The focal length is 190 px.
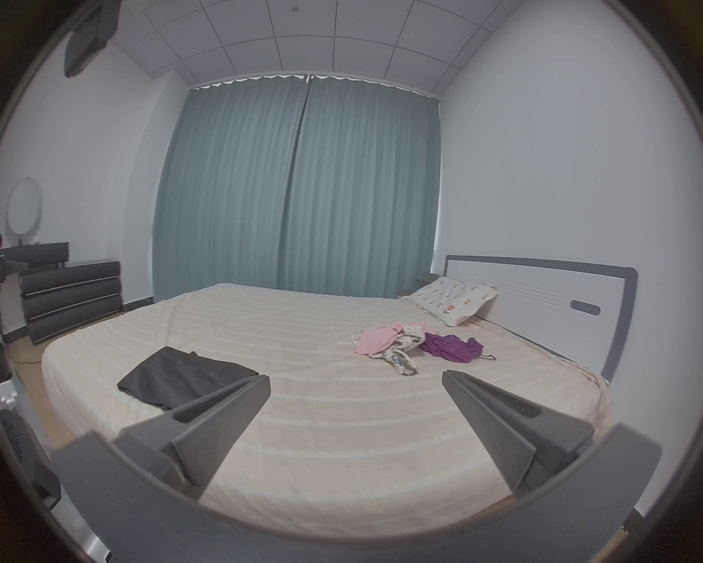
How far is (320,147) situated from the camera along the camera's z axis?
1705 millimetres

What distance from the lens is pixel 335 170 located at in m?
1.76

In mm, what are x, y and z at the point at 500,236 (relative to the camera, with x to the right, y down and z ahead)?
(1008, -309, 1058)

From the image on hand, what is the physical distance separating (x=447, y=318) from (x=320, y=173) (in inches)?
67.85

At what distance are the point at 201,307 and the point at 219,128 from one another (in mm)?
2123

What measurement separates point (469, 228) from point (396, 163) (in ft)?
3.41

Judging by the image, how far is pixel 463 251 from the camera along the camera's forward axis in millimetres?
1458

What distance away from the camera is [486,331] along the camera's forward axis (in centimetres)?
94.9

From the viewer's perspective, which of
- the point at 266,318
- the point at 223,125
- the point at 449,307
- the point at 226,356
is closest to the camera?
the point at 226,356

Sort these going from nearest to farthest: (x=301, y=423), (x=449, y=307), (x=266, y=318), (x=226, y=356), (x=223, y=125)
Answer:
(x=301, y=423), (x=226, y=356), (x=266, y=318), (x=449, y=307), (x=223, y=125)

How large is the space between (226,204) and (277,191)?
0.59 m

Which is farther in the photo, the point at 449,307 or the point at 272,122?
the point at 272,122

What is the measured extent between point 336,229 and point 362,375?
155.1 cm

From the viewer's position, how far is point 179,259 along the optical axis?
67.46 inches

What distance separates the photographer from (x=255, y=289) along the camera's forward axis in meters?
1.45

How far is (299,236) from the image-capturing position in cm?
182.0

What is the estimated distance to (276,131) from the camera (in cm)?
161.5

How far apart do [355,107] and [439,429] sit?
8.698 feet

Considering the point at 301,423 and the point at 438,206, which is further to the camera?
the point at 438,206

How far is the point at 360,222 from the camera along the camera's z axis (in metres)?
1.86

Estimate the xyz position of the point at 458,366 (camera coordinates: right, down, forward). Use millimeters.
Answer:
(386, 302, 591)

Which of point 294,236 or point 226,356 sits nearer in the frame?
point 226,356

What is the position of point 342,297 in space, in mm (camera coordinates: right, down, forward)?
(-71, 124, 1519)
